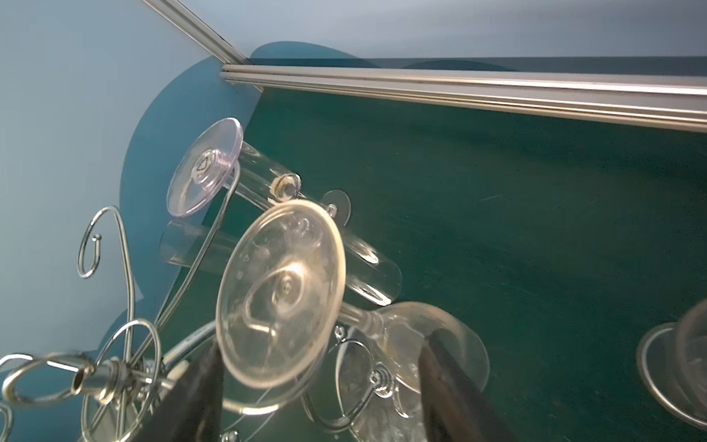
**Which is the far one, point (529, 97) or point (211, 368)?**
point (529, 97)

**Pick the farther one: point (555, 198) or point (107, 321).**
point (107, 321)

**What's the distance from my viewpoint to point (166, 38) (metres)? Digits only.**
0.630

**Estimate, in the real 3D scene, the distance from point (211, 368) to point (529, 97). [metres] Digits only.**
0.377

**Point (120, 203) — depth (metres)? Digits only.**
0.673

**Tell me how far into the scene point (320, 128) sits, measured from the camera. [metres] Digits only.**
0.627

